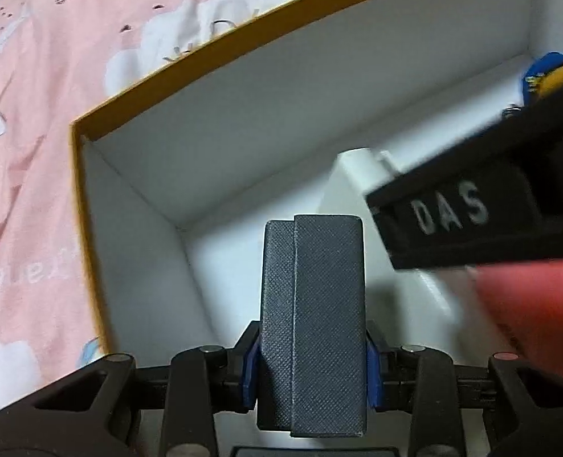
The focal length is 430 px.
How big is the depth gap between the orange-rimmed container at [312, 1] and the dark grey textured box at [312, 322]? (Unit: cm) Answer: About 6.2 cm.
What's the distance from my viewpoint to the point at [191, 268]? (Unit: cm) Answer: About 26.2 cm.
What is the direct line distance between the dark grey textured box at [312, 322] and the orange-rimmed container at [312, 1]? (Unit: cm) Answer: About 14.9 cm.
